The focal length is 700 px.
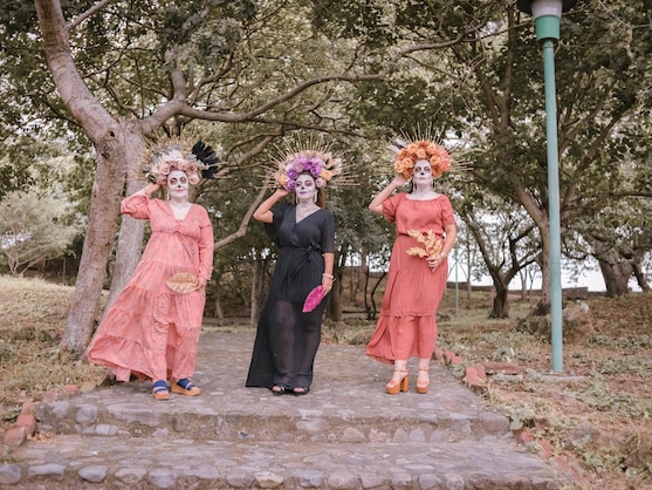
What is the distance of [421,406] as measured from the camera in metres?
5.52

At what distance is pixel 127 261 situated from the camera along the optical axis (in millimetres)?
8692

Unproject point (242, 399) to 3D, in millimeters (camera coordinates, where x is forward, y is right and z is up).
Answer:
(5649, -672, -1245)

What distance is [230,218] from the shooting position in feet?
54.7

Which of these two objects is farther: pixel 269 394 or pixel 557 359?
pixel 557 359

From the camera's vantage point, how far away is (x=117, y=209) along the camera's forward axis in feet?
26.2

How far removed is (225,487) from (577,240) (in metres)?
19.1

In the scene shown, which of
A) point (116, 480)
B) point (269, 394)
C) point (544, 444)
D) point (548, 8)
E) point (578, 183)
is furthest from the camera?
point (578, 183)

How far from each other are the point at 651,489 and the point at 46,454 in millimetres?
3817

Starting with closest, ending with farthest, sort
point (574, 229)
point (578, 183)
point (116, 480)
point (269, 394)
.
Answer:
point (116, 480) < point (269, 394) < point (578, 183) < point (574, 229)

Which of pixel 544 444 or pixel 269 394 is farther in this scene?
pixel 269 394

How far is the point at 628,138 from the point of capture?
1197cm

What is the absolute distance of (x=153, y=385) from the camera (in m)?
5.66

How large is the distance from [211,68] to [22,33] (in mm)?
5419

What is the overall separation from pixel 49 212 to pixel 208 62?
69.0 ft

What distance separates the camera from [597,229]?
18.5 metres

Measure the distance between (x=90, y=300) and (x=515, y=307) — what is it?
746 inches

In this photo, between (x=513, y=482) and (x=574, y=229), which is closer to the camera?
(x=513, y=482)

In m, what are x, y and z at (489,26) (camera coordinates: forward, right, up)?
(12.52, 2.93, 3.90)

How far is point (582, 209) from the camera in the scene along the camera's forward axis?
40.5 ft

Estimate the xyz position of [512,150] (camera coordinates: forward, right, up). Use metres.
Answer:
(10.68, 2.83, 1.43)

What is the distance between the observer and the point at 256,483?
4.09 meters

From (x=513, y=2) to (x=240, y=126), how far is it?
7.51 metres
